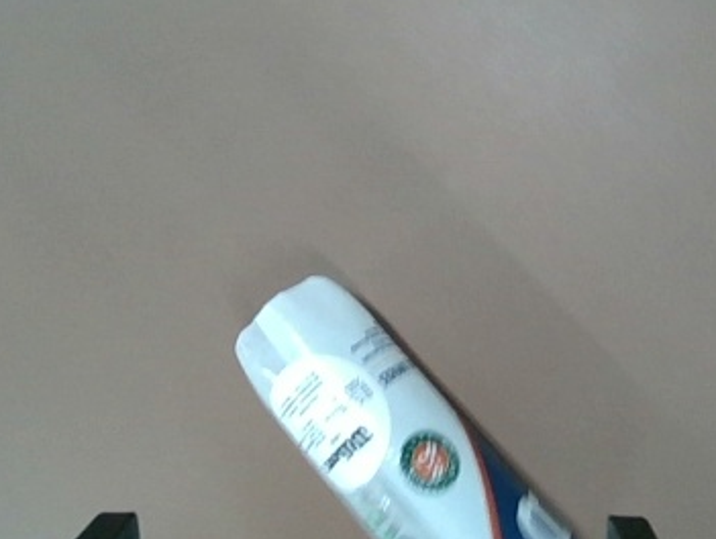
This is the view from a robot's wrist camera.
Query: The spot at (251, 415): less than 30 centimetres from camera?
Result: nope
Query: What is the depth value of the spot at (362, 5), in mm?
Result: 458 millimetres
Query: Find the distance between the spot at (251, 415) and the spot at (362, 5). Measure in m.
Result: 0.253 metres
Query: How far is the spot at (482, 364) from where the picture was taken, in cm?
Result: 42.9 centimetres
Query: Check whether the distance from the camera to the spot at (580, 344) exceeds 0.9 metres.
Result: nope
